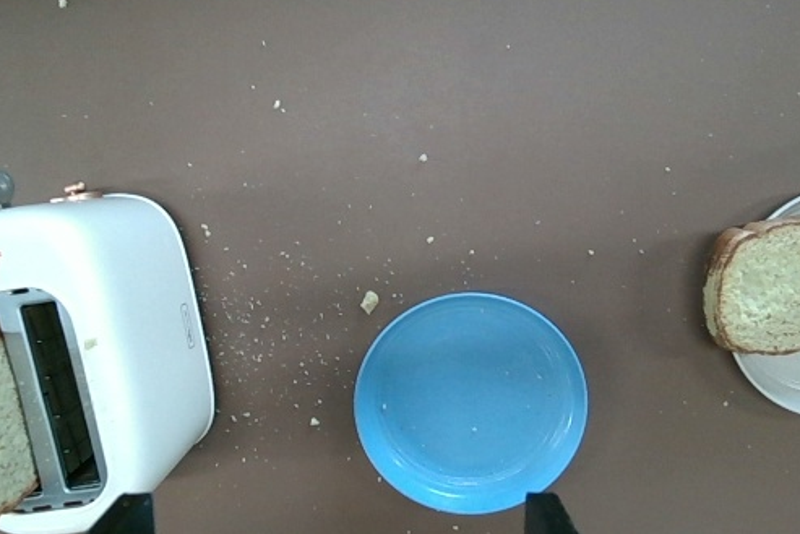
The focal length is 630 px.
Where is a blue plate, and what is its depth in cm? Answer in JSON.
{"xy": [471, 403], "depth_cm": 55.2}
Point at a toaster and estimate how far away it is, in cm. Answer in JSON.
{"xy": [81, 278], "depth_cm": 39.4}
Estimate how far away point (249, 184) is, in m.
0.539
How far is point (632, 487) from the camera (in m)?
0.562
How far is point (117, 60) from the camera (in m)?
0.529
